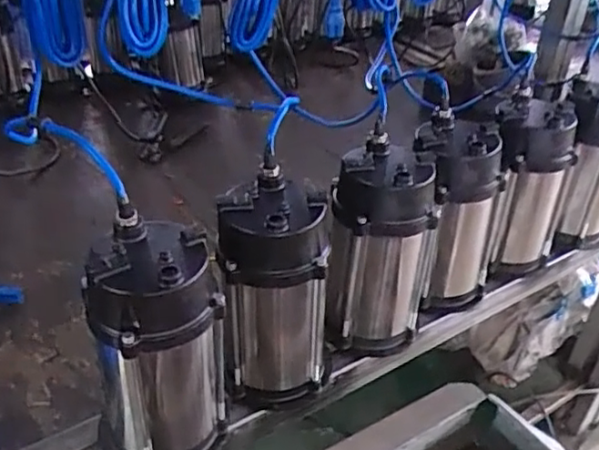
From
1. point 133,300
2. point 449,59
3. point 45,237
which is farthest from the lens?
point 449,59

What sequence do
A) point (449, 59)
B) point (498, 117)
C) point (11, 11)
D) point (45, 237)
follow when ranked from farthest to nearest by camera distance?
point (449, 59)
point (11, 11)
point (45, 237)
point (498, 117)

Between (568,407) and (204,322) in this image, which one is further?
(568,407)

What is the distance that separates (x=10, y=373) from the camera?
77.8 cm

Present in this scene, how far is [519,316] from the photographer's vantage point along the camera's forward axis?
1.640 m

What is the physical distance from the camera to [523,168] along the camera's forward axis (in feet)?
2.843

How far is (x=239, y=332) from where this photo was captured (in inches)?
27.93

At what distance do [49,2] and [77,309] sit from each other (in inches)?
16.23

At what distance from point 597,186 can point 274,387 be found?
60.9 cm

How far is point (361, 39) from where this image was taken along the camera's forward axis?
1805mm

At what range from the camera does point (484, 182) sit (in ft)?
2.621

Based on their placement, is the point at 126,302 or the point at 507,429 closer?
the point at 126,302

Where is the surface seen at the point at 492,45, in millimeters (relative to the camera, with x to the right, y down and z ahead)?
(446, -417, 1470)

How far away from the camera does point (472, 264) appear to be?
2.888 feet

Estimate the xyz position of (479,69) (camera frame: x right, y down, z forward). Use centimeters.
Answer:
(39.7, -34.3, 140.2)

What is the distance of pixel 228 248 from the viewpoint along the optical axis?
2.170 feet

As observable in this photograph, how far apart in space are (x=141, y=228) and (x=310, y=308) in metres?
0.208

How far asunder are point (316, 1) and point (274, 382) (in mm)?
1143

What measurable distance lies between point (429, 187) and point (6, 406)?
21.68 inches

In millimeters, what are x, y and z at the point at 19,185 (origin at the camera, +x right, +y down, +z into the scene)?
(-501, -71, 1135)

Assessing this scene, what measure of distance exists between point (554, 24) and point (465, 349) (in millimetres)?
895

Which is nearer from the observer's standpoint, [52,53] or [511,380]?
[52,53]

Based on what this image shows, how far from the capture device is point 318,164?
47.31 inches
